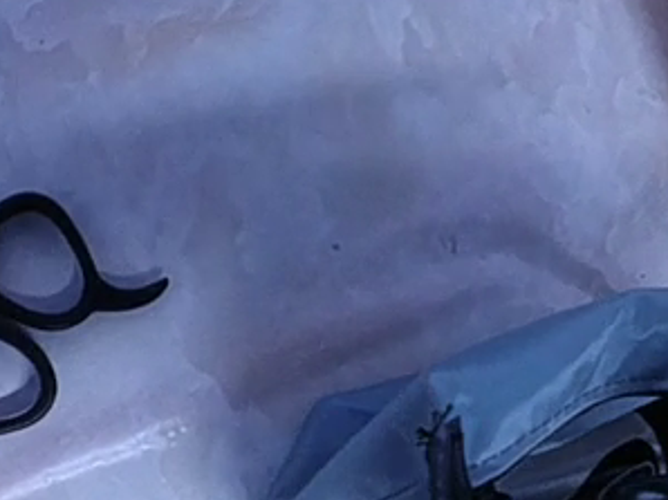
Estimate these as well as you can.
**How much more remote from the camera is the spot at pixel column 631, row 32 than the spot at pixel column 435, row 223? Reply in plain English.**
It's 4.7cm deeper.

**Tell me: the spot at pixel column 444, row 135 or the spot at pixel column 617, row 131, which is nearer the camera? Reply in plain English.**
I'd say the spot at pixel column 444, row 135.

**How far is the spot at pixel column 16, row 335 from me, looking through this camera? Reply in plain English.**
I'd estimate 16.0cm.

